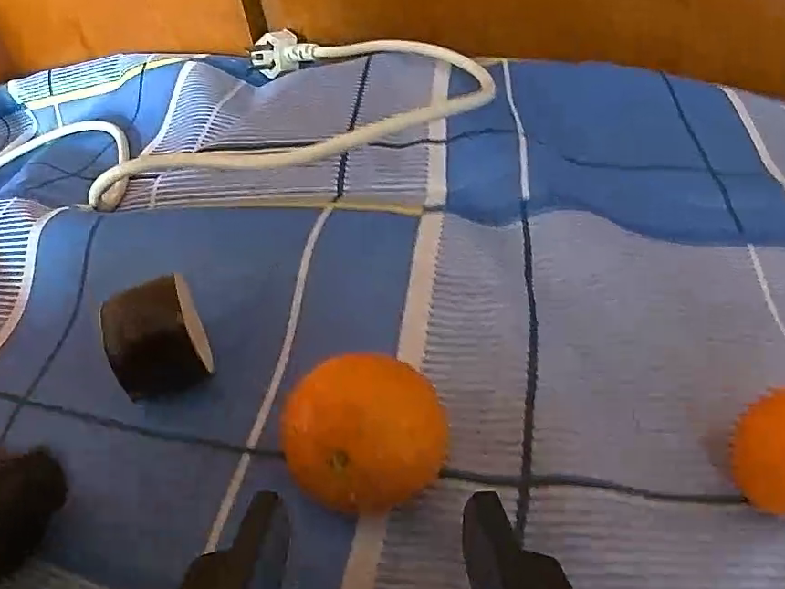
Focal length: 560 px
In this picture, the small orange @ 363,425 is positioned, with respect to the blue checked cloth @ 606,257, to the left.
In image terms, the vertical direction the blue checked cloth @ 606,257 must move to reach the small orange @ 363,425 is down.
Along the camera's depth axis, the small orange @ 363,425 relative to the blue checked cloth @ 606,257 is closer.
